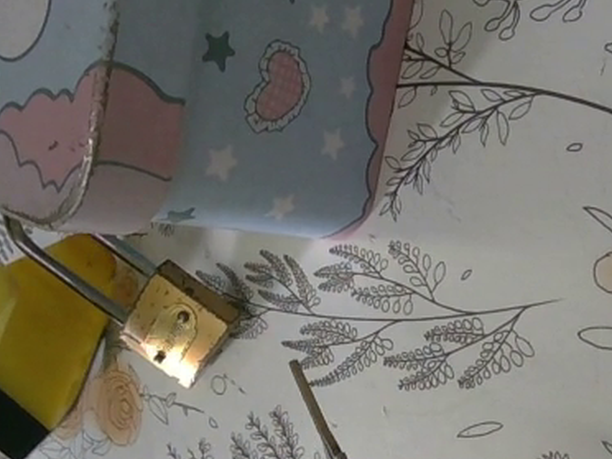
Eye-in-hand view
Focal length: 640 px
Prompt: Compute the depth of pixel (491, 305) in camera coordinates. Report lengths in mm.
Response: 132 millimetres.

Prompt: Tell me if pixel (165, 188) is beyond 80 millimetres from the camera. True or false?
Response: True.

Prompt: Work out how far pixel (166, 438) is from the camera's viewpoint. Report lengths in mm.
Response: 205 millimetres.

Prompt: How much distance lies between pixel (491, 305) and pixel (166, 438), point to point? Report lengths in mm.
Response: 122 millimetres.

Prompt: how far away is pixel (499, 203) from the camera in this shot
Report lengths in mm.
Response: 132 millimetres.

